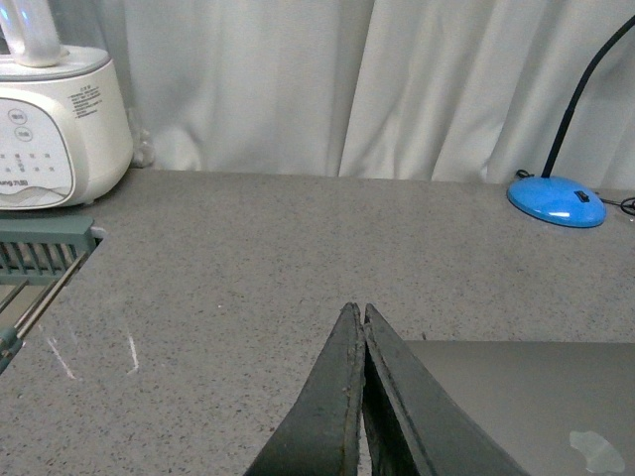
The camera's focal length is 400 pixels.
**Question:** Locate a grey rack and estimate the distance from the camera (centimeters).
**Answer:** column 45, row 253, 50.2 cm

